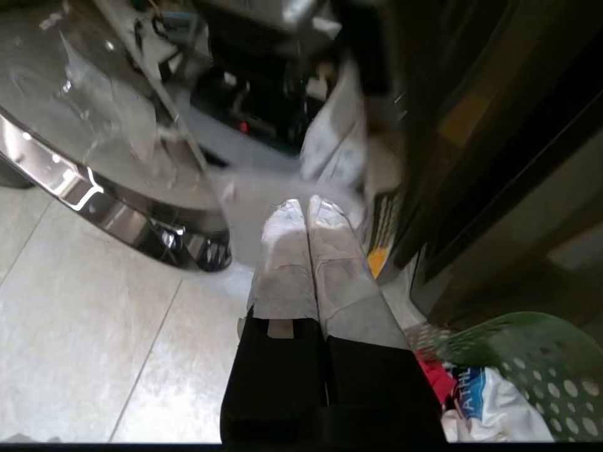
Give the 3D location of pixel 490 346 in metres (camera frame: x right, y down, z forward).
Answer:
(0.229, 0.147, 0.513)

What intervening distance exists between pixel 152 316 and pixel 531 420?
1.915 ft

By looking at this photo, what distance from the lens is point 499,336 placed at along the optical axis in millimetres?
477

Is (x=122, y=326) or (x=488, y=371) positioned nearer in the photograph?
(x=488, y=371)

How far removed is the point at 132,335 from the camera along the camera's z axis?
69.5 centimetres

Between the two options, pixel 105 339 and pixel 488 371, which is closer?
pixel 488 371

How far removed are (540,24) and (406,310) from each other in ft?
1.845

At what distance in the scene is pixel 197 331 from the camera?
27.60 inches

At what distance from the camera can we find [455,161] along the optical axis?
0.341 m

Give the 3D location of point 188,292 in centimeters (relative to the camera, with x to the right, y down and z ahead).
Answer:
(-20.5, 12.1, 72.6)

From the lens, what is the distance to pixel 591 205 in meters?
0.318

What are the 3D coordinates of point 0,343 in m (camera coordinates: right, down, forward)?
(-0.536, 0.209, 0.685)

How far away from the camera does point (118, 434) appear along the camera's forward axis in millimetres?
638

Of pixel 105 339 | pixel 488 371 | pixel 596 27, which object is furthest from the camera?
pixel 105 339

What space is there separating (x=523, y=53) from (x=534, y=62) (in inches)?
0.51

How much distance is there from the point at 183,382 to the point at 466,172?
1.809ft

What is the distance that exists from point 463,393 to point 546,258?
0.260 meters

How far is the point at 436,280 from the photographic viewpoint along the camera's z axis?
0.561 m

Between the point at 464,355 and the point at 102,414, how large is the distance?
22.32 inches

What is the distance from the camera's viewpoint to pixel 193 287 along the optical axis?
28.78 inches

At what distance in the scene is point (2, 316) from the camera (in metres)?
0.702

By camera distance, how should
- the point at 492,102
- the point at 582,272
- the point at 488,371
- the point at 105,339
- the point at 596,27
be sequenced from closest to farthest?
the point at 596,27 < the point at 492,102 < the point at 582,272 < the point at 488,371 < the point at 105,339
